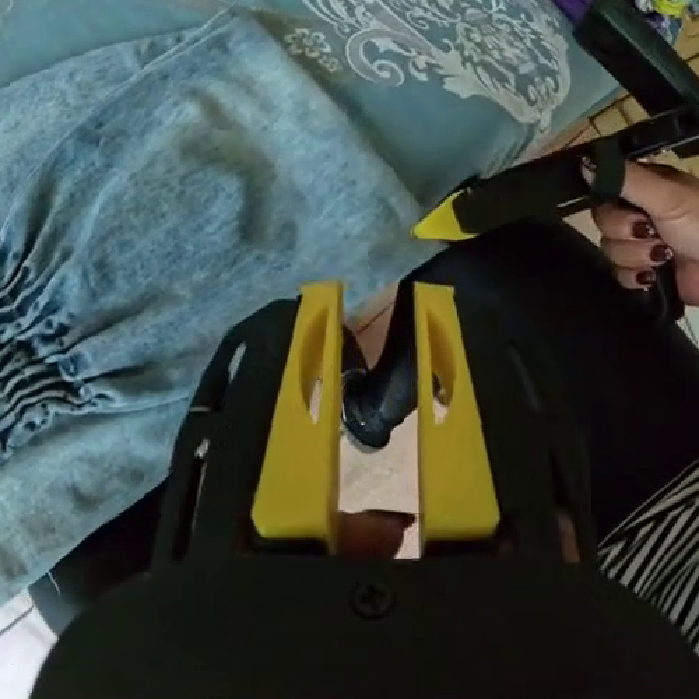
Of the spot at pixel 174,130 and the spot at pixel 561,24, which is a longer way from the camera? Answer in a sentence.
That would be the spot at pixel 561,24.
What distance is the spot at pixel 509,91 from the camera at? Tell me briefly.
Around 0.398 meters.
At what distance from the camera does the spot at pixel 70,496 appear? Answer in a sentence.
The depth is 0.230 meters.
